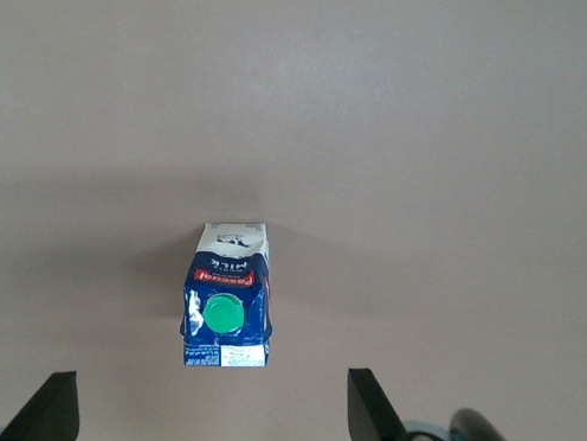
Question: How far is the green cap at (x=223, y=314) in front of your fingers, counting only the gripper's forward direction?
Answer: The green cap at (x=223, y=314): 21.0 cm.

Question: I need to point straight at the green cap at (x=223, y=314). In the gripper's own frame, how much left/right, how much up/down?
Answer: The gripper should go 0.4 cm left and 5.1 cm down.

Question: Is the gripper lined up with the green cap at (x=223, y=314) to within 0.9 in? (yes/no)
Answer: no

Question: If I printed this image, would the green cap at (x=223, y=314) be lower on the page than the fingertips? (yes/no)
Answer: No.

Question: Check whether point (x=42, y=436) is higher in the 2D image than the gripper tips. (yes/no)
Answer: No.

